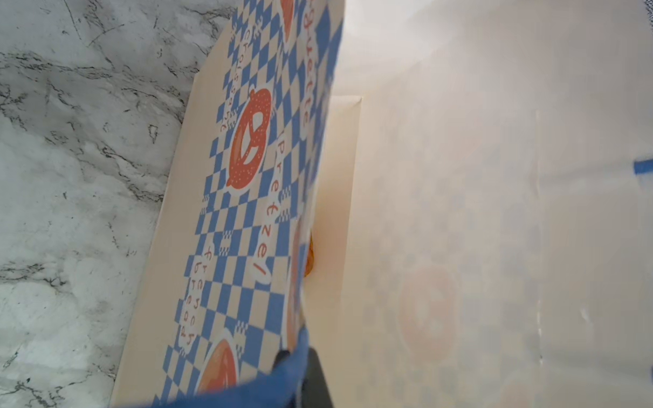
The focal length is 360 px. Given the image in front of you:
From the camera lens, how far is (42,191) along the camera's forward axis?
0.25 meters

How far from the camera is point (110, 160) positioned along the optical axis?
28.0 cm

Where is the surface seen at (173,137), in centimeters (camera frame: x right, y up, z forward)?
(-13.9, 5.7, 31.0)

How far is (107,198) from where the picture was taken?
27.6cm

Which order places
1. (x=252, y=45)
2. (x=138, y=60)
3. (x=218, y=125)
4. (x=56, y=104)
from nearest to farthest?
(x=252, y=45) < (x=218, y=125) < (x=56, y=104) < (x=138, y=60)

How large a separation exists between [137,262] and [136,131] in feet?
0.34

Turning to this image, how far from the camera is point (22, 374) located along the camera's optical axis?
0.24 m

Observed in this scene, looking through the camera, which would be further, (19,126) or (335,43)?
(19,126)

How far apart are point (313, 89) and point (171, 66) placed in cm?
29.3

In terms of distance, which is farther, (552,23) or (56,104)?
(56,104)

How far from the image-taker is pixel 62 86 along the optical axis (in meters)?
0.27

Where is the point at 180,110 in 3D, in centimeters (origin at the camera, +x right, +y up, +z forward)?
(-13.6, 8.2, 31.5)

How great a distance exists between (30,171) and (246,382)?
0.905 feet

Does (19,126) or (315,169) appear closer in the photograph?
(315,169)

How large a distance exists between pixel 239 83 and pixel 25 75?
242 mm

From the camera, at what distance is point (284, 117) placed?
0.09m

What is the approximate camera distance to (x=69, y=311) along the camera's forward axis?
0.26 m

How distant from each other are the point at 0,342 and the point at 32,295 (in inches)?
1.24

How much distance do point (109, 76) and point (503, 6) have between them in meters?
0.29

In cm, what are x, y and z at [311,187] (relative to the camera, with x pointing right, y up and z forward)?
(-0.3, 0.3, 7.6)

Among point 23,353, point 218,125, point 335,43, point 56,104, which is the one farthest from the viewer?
point 56,104

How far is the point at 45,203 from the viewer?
0.830 ft

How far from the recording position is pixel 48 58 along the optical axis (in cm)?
26.1
